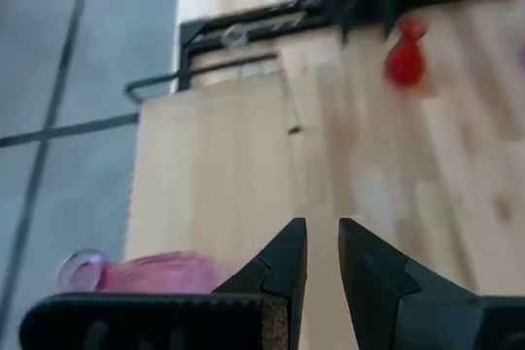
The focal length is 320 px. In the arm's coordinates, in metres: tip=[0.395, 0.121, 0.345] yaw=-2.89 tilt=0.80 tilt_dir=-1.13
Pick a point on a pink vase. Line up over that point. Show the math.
Pink vase: at (140, 272)
Going straight down, the gripper lands at: (358, 300)
Gap right in the picture ≈ -0.154 m
Gap up in the picture ≈ 0.007 m
Picture right, in the arm's axes = (cos(yaw), sin(yaw)) = (cos(-2.89), sin(-2.89)) = (-0.969, -0.249)
Picture up, in the arm's axes = (-sin(yaw), cos(yaw)) = (0.249, -0.969)
Move = gap right × picture right + gap up × picture up = -0.154 × (-0.969, -0.249) + 0.007 × (0.249, -0.969) = (0.151, 0.032) m
New position = tip + move = (0.395, 0.121) + (0.151, 0.032) = (0.546, 0.153) m
Distance to move = √(0.151² + 0.032²) = 0.154 m
Lined up to begin with (within 0.02 m)? 0.154 ≥ 0.02, so no
